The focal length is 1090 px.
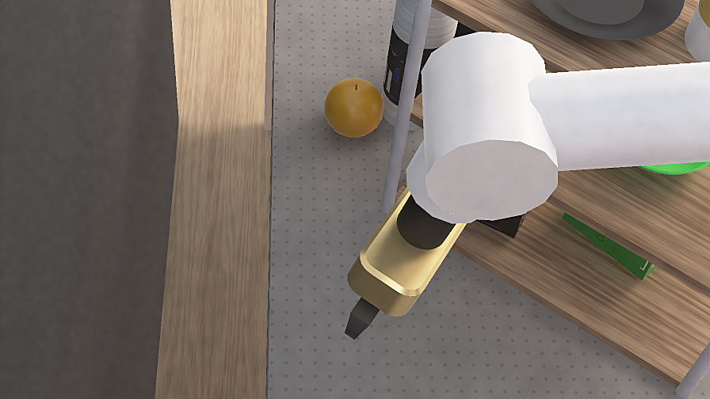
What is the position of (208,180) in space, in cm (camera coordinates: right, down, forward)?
(-30.9, -3.9, 229.8)

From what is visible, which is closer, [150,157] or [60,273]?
[60,273]

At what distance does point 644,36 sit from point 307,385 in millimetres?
503

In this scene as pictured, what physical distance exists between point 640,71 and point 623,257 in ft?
1.98

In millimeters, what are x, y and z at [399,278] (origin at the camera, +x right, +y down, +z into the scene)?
(33, 58, 801)

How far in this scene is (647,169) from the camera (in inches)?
44.12

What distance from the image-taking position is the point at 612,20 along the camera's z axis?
1035mm

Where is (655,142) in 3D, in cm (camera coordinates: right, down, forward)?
(19.2, -3.7, 69.7)

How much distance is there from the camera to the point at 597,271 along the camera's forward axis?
4.195ft

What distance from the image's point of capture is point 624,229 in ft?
3.63

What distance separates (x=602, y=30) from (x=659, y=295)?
0.39 meters

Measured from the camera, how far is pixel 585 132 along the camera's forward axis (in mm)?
696

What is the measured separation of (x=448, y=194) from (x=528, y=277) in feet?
1.89

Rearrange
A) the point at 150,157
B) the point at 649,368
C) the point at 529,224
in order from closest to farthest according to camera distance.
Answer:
the point at 649,368 → the point at 529,224 → the point at 150,157

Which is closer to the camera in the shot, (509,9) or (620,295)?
(509,9)

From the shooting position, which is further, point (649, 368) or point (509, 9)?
point (649, 368)

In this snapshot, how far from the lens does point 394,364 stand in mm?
1198

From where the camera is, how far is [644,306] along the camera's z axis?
1255mm

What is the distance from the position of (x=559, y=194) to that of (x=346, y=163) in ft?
1.07

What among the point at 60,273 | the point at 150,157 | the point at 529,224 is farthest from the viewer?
the point at 150,157

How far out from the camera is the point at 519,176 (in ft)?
2.30

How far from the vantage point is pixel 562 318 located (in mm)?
1252

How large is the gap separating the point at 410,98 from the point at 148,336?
88.1 cm
